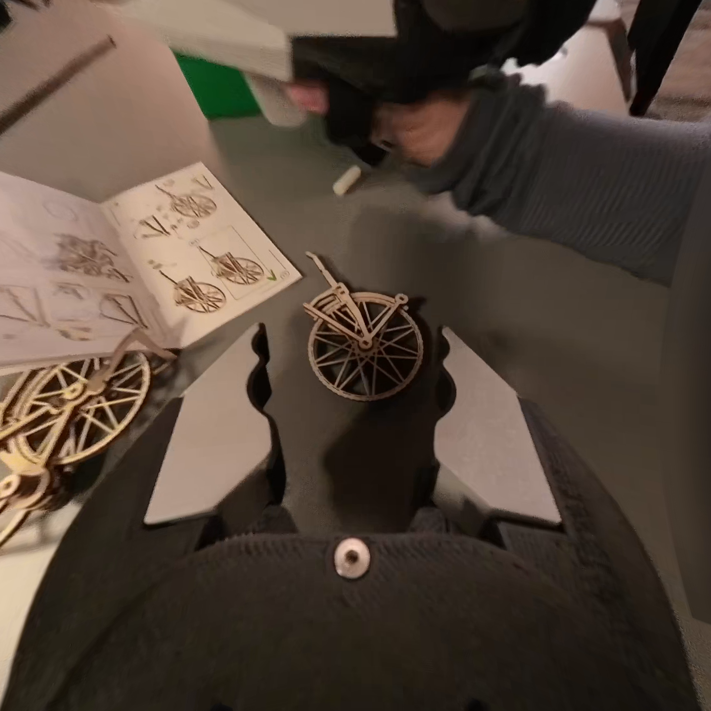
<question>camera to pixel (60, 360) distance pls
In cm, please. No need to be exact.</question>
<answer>Pixel (60, 360) sits about 14cm away.</answer>
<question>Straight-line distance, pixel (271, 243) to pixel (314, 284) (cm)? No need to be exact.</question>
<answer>Roughly 5cm.</answer>
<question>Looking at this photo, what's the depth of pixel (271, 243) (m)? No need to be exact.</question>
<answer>The camera is 0.22m from pixel (271, 243).</answer>
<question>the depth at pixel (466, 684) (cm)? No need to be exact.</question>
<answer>4cm from the camera.</answer>
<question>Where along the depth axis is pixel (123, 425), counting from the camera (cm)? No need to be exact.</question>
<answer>Close to 14cm.</answer>
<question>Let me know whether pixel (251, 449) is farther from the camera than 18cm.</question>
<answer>No</answer>
